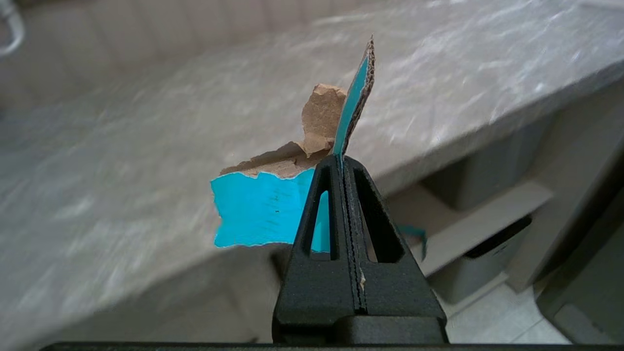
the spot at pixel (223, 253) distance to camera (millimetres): 295
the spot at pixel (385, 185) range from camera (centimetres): 34
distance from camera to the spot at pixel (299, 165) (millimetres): 155
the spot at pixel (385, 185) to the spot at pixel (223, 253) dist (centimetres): 18
